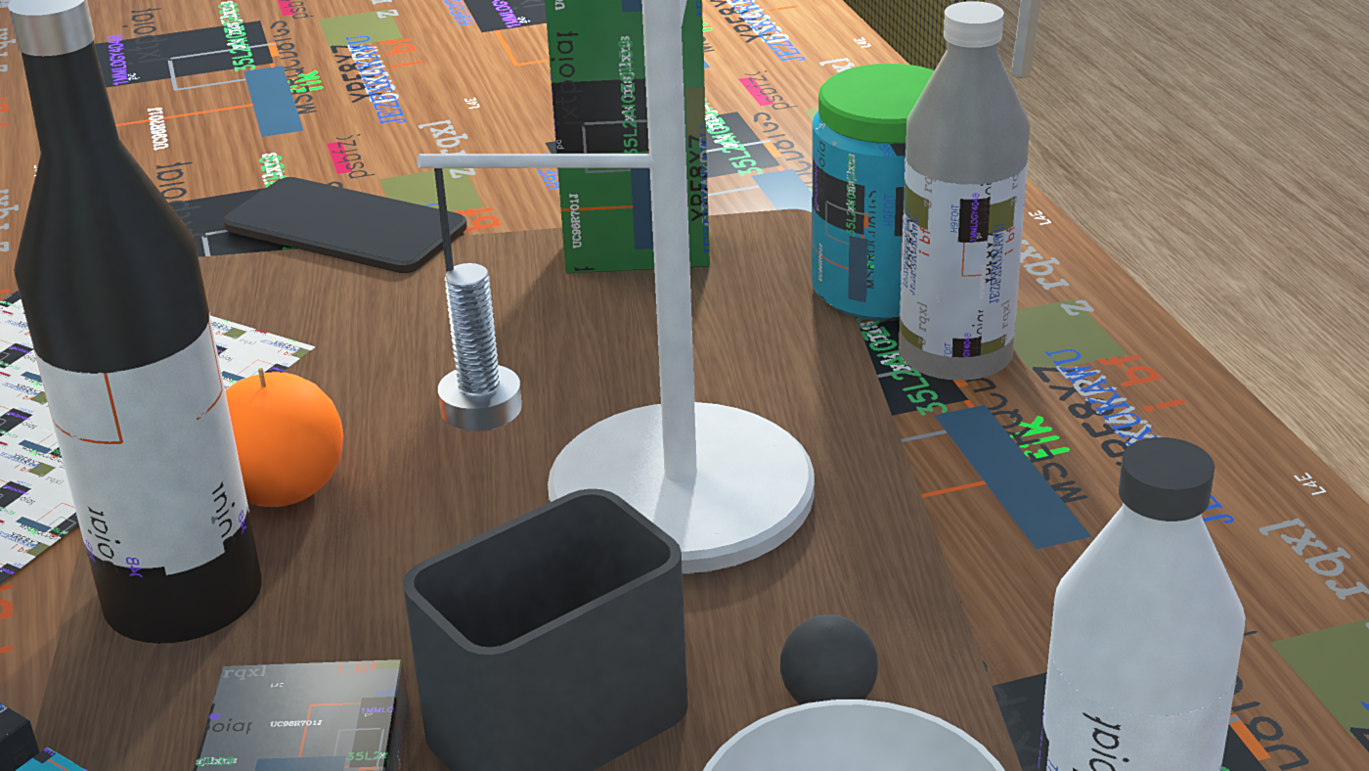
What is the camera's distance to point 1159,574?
624mm

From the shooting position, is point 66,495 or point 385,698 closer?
point 385,698

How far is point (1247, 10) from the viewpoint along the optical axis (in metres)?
3.33

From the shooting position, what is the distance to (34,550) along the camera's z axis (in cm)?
93.9

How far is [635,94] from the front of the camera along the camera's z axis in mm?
1094

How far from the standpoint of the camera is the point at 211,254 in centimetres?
119.7

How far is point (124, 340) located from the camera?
2.587ft

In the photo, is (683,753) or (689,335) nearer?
(683,753)

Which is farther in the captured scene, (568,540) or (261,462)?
(261,462)

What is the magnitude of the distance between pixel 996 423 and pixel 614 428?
20.6cm

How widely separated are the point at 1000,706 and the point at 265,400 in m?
0.39

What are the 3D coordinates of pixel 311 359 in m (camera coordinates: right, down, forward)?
(-0.215, -0.015, 1.083)

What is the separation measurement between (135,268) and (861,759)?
1.191ft

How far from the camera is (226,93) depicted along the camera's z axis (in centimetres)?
140.9

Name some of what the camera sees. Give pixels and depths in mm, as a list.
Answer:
- ball (828,660): 796 mm
- bottle (1145,629): 628 mm

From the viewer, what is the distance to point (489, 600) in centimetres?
81.1

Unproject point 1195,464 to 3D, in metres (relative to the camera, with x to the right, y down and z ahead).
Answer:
(0.169, 0.026, 0.620)

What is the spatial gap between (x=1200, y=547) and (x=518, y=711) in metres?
0.28
